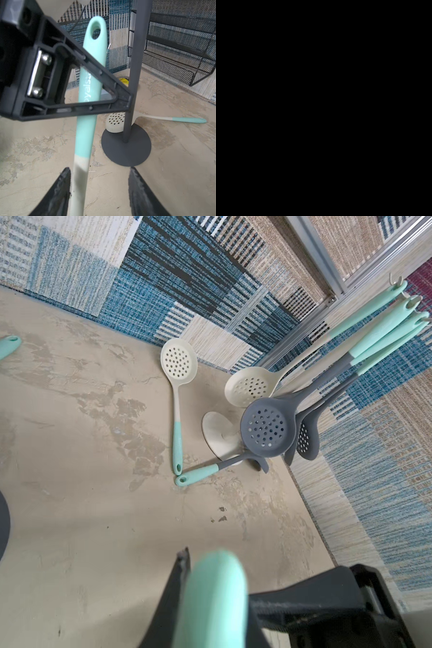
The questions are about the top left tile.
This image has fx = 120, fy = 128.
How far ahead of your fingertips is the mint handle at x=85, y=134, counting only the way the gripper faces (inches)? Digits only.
0.8
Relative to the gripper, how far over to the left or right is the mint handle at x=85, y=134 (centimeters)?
left by 1.3
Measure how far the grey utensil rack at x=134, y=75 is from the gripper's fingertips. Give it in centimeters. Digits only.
17.4
